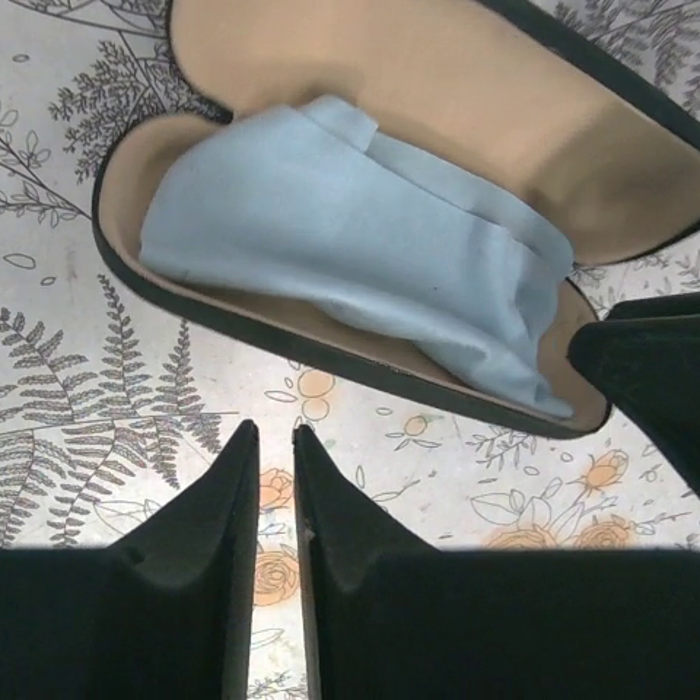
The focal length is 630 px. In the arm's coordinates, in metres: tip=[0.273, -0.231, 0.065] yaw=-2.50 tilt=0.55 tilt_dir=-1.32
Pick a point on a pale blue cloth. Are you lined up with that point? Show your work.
Pale blue cloth: pixel (366, 234)
Spot straight below the gripper: (239, 350)
Gap right in the picture ~ 0.033 m
Gap up in the picture ~ 0.040 m
Picture right, in the arm's axes = (cos(yaw), sin(yaw)) = (cos(-2.50), sin(-2.50)) = (-0.801, -0.598)
Picture up, in the arm's axes = (-sin(yaw), cos(yaw)) = (0.598, -0.801)
Move = gap right * picture right + gap up * picture up = 0.033 * (-0.801, -0.598) + 0.040 * (0.598, -0.801) = (-0.003, -0.052) m
Target = tip + move = (0.273, -0.231) + (-0.003, -0.052) = (0.270, -0.283) m
Length of the move = sqrt((-0.003)**2 + (-0.052)**2) = 0.052 m
Lined up (within 0.02 m)? 0.052 >= 0.02, so no
